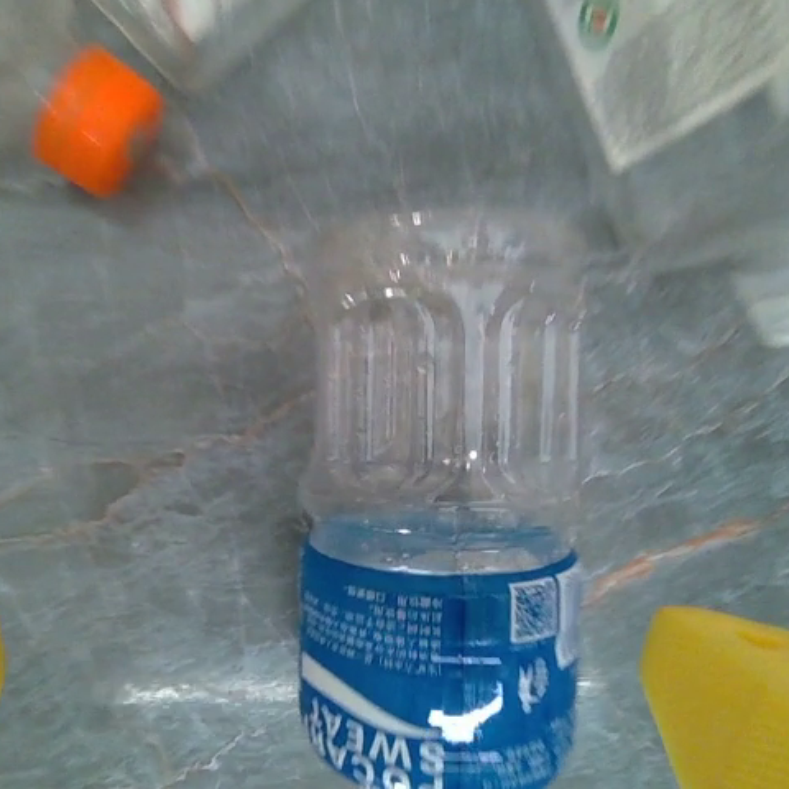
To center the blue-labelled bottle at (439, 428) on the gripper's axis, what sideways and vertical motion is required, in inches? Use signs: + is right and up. (+0.9, +0.4)
